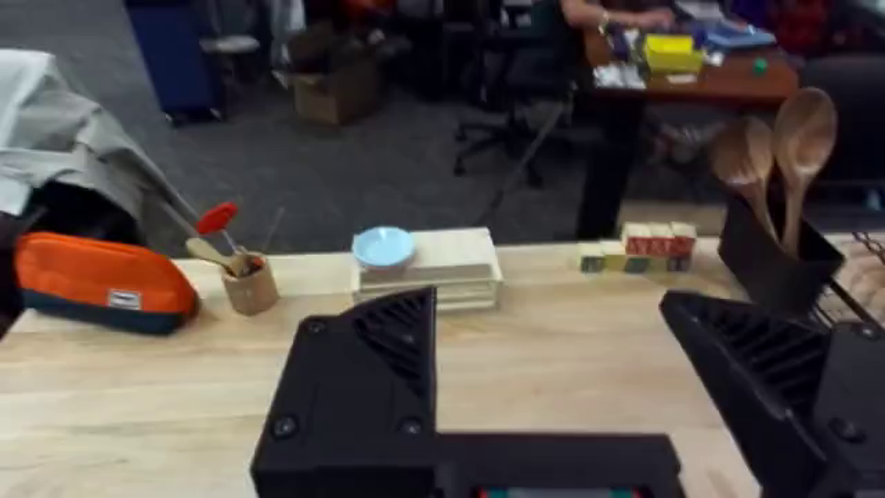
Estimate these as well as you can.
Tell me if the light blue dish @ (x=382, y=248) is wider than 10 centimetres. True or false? false
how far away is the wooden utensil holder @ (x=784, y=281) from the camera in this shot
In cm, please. approximately 55.0 centimetres
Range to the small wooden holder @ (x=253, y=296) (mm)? approximately 630 millimetres
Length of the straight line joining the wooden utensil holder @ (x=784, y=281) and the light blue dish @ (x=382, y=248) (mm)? approximately 462 millimetres
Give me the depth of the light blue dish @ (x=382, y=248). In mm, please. approximately 644 millimetres
